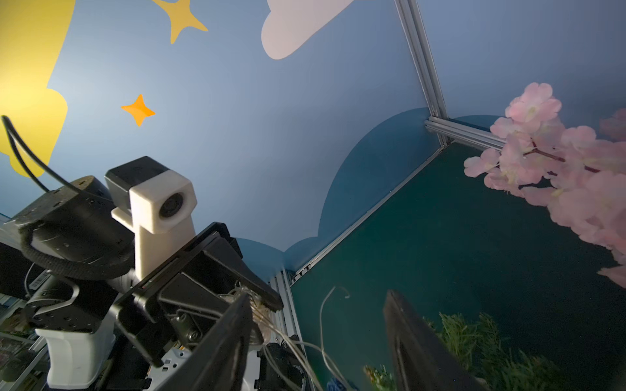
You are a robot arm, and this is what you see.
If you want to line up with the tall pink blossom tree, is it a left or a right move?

right

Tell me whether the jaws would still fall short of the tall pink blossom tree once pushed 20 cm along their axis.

nope

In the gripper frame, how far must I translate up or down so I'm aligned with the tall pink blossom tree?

1.1 cm up

